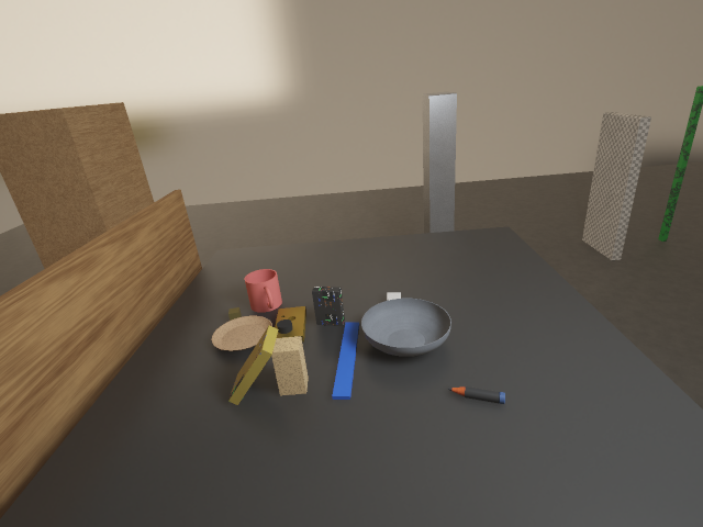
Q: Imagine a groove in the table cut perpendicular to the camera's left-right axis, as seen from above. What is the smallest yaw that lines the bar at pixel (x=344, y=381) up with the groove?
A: Roughly 7 degrees.
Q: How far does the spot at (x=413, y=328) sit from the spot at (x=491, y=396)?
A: Roughly 24.3 cm.
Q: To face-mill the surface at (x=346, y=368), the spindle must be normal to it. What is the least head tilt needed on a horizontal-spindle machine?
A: Roughly 89 degrees.
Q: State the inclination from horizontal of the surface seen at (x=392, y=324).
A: Roughly 24 degrees.
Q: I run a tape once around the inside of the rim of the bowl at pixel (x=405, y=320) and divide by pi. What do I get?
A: Roughly 17.7 cm.
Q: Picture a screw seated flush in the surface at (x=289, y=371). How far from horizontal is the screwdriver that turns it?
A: Roughly 0 degrees.
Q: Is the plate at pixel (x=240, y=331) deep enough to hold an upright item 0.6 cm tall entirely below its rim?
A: Yes.
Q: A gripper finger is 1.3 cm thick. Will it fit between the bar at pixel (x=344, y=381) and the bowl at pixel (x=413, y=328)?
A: Yes.
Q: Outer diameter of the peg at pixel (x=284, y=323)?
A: Roughly 3.3 cm.
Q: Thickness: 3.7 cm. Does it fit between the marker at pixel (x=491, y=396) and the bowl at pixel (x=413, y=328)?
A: Yes.
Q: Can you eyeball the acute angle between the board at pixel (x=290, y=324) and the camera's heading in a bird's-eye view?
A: Roughly 1 degree.
